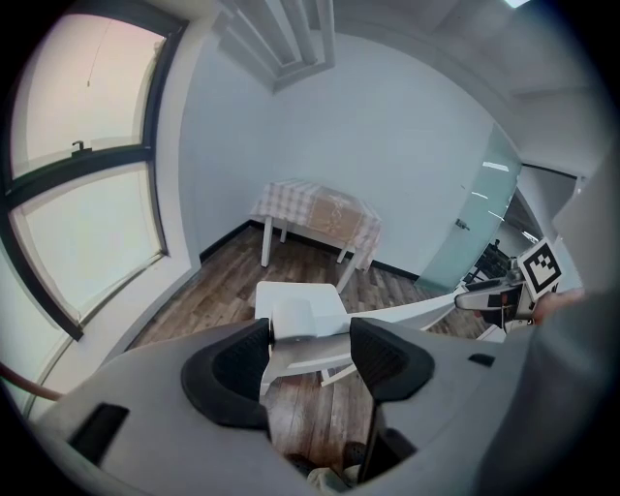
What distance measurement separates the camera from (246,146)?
1.121 meters

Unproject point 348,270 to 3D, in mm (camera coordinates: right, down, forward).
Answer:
(289, 189, 1153)

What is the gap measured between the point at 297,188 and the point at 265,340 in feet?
3.252

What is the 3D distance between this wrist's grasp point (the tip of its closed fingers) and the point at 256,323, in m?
0.053

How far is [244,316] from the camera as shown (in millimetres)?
869

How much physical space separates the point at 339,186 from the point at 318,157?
370mm

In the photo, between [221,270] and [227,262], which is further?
[227,262]

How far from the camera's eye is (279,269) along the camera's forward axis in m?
1.344

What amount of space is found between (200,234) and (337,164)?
140.9cm

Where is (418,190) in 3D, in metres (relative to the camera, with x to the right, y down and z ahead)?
(1.163, -0.625, 1.335)

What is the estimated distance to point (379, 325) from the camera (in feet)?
0.241

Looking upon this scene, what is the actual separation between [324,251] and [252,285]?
3.273 ft

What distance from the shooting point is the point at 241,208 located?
1.495m

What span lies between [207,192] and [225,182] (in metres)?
0.208

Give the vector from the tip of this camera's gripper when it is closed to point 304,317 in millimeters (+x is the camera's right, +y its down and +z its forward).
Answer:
(-13, -9, -22)

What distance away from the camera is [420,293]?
5.466 feet

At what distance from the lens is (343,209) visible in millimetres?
900

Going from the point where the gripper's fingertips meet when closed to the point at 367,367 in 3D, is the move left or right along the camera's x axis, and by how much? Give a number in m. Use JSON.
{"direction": "right", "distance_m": 0.025}

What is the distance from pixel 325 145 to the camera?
1.285 m

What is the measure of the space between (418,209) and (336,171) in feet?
3.365

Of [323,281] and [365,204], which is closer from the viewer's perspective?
[365,204]

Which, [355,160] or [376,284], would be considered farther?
[376,284]

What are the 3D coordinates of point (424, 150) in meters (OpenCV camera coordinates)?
(1.163, -1.004, 1.129)

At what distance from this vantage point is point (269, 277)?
4.015ft

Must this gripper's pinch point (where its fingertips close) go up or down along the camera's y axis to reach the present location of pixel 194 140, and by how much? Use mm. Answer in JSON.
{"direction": "up", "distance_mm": 669}
